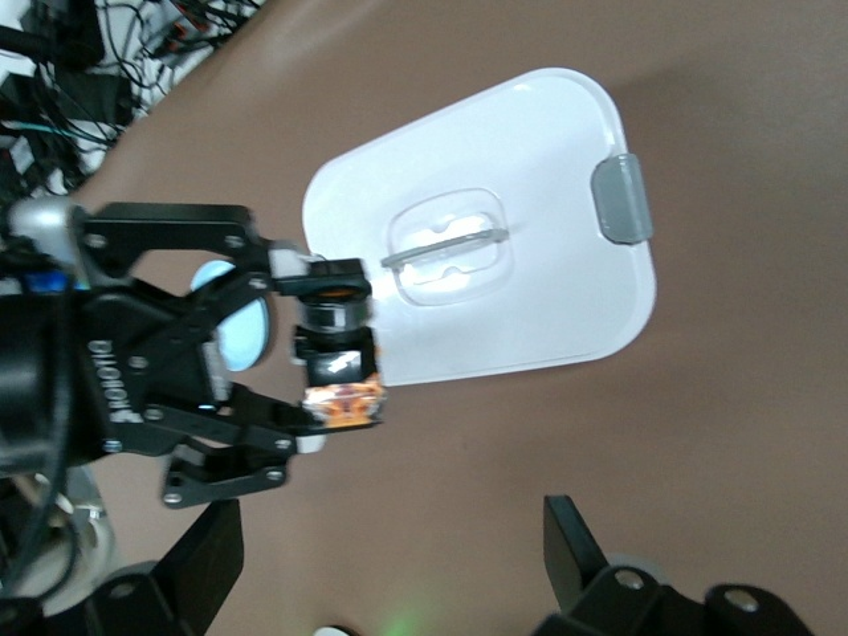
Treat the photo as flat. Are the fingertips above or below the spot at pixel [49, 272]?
Below

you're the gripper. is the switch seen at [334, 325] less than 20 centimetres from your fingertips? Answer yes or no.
Yes

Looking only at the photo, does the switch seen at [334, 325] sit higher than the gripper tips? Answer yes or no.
Yes

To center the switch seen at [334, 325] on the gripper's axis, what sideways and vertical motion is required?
Left 3.4 centimetres and up 4.6 centimetres

